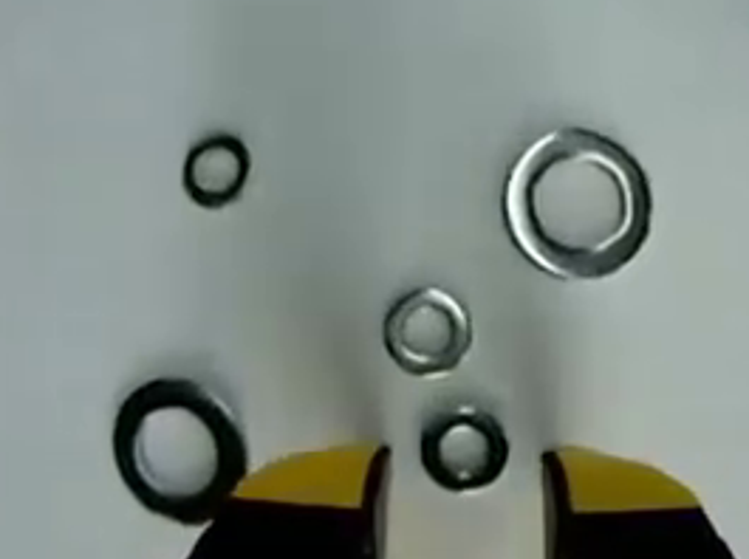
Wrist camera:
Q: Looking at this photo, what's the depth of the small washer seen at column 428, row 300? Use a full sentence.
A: Relative to the camera, the small washer seen at column 428, row 300 sits at a depth of 13.0 cm.
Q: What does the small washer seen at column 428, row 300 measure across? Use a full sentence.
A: The physical width of the small washer seen at column 428, row 300 comes out to 1.8 cm.
